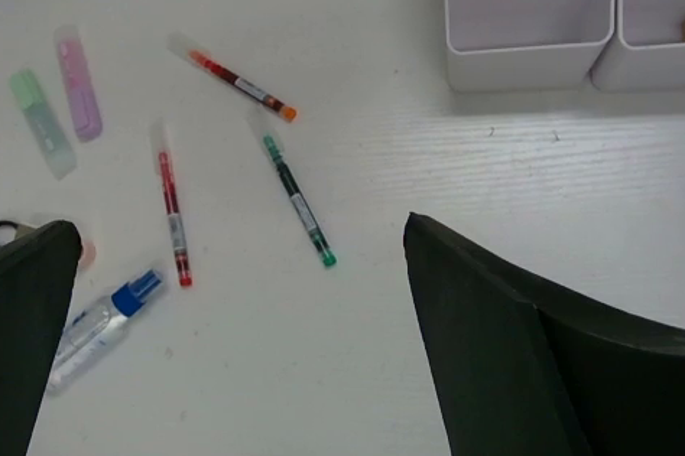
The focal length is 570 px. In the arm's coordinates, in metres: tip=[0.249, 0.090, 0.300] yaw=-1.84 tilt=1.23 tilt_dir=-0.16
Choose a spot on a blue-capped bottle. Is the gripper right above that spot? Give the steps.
Blue-capped bottle: pixel (98, 326)
Spot straight below the gripper: (376, 310)
Offset right in the picture ≈ -0.205 m
Offset up in the picture ≈ -0.008 m
Picture right, in the arm's axes = (cos(yaw), sin(yaw)) = (cos(-1.84), sin(-1.84)) = (-0.266, -0.964)
Picture up, in the arm's axes = (-sin(yaw), cos(yaw)) = (0.964, -0.266)
Move = offset right × picture right + offset up × picture up = -0.205 × (-0.266, -0.964) + (-0.008) × (0.964, -0.266) = (0.047, 0.200) m
New position = tip + move = (0.249, 0.090) + (0.047, 0.200) = (0.296, 0.290) m
Length of the move = √(0.047² + 0.200²) = 0.205 m
Lined up (within 0.02 m)? 0.205 ≥ 0.02, so no
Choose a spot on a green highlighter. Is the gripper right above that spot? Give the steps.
Green highlighter: pixel (57, 149)
Spot straight below the gripper: (376, 310)
Offset right in the picture ≈ -0.275 m
Offset up in the picture ≈ 0.150 m
Picture right, in the arm's axes = (cos(yaw), sin(yaw)) = (cos(-1.84), sin(-1.84)) = (-0.266, -0.964)
Picture up, in the arm's axes = (-sin(yaw), cos(yaw)) = (0.964, -0.266)
Move = offset right × picture right + offset up × picture up = -0.275 × (-0.266, -0.964) + 0.150 × (0.964, -0.266) = (0.218, 0.225) m
New position = tip + move = (0.249, 0.090) + (0.218, 0.225) = (0.467, 0.315) m
Length of the move = √(0.218² + 0.225²) = 0.313 m
Lined up (within 0.02 m)? 0.313 ≥ 0.02, so no
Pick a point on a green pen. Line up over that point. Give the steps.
Green pen: pixel (259, 120)
Spot straight below the gripper: (376, 310)
Offset right in the picture ≈ -0.081 m
Offset up in the picture ≈ 0.152 m
Picture right, in the arm's axes = (cos(yaw), sin(yaw)) = (cos(-1.84), sin(-1.84)) = (-0.266, -0.964)
Picture up, in the arm's axes = (-sin(yaw), cos(yaw)) = (0.964, -0.266)
Move = offset right × picture right + offset up × picture up = -0.081 × (-0.266, -0.964) + 0.152 × (0.964, -0.266) = (0.168, 0.038) m
New position = tip + move = (0.249, 0.090) + (0.168, 0.038) = (0.417, 0.128) m
Length of the move = √(0.168² + 0.038²) = 0.172 m
Already lined up (within 0.02 m)? 0.172 ≥ 0.02, so no
